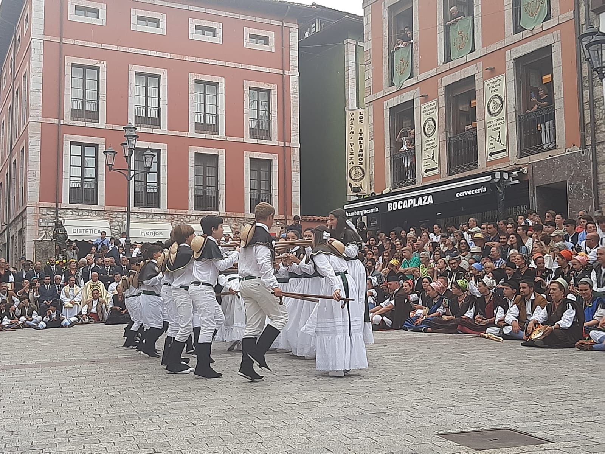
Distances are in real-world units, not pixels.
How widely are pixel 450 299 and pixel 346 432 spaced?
30.8ft

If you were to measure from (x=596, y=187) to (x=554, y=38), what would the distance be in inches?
144

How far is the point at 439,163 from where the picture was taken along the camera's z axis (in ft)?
65.3

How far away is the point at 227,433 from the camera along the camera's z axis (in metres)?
5.38

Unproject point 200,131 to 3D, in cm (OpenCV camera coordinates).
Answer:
(-442, -415, 3164)

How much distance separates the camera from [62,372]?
30.2ft

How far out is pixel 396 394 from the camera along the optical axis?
6.96m

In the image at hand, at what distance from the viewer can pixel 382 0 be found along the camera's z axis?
73.5 ft

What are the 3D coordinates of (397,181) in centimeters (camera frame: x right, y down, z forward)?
(282, -134, 2158)

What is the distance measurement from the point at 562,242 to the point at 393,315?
3.82 meters

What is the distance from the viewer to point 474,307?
13633 millimetres

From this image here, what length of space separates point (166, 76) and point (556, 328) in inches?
925

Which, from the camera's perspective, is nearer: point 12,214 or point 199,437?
point 199,437

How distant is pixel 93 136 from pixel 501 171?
1834cm

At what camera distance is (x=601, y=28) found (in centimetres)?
1536

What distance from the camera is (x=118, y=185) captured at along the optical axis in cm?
2975

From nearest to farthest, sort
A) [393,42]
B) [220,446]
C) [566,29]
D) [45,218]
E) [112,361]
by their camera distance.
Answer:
[220,446] < [112,361] < [566,29] < [393,42] < [45,218]

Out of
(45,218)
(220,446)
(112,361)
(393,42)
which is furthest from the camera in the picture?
(45,218)

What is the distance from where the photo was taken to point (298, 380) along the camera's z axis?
807 cm

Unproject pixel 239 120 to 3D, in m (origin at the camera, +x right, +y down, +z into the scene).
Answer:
(-2.79, -4.73, 32.50)

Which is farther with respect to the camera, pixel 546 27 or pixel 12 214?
pixel 12 214

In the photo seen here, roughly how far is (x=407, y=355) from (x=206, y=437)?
5325mm

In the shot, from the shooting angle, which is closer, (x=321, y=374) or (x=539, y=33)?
(x=321, y=374)
